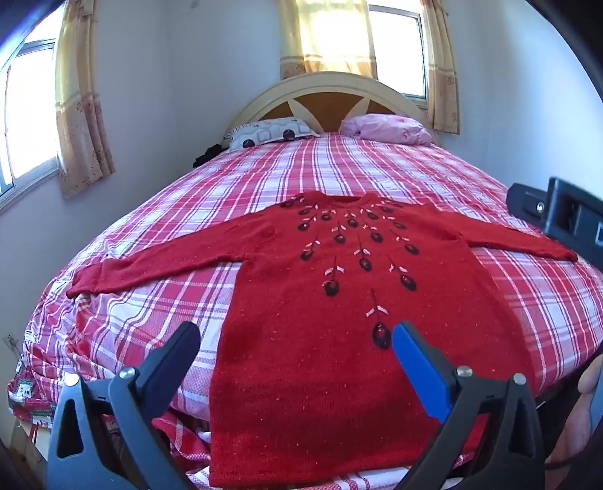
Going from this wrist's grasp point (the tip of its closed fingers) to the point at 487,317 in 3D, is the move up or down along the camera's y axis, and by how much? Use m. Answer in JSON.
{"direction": "down", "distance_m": 0.023}

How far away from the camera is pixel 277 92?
152.4 cm

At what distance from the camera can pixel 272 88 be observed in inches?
59.27

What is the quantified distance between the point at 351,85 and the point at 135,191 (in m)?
1.84

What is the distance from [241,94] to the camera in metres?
1.65

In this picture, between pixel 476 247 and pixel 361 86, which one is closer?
pixel 476 247

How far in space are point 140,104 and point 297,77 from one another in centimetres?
135.4

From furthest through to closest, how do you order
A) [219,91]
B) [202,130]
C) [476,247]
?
[202,130] → [219,91] → [476,247]

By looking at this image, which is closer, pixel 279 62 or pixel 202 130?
pixel 279 62

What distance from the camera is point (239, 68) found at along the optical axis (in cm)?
150.8

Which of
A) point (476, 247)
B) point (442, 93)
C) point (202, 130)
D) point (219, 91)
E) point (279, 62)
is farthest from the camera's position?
point (202, 130)

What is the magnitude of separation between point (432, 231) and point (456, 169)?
431 mm

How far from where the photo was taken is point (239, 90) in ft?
5.35

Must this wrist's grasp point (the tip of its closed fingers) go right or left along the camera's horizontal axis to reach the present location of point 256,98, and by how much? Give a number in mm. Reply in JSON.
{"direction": "left", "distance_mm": 310}

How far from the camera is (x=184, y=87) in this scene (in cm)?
163.0

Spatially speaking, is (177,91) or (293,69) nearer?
(293,69)

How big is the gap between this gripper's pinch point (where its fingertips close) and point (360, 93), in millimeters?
1935

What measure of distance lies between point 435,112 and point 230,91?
69.57 inches

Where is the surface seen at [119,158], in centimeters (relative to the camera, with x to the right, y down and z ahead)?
(-126.6, -71.2, 119.7)

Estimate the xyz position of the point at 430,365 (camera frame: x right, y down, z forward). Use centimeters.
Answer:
(5.2, 4.1, 7.1)

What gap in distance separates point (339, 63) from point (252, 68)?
75.0 centimetres

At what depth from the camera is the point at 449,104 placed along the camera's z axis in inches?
48.91

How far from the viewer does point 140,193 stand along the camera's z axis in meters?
1.40

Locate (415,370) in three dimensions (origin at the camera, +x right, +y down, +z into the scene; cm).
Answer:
(5.2, 4.9, 8.1)

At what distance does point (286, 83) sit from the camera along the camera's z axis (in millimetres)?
1475

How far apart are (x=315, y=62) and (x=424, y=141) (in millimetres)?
1209

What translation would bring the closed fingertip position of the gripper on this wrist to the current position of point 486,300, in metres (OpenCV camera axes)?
(0.199, 0.010, 0.045)
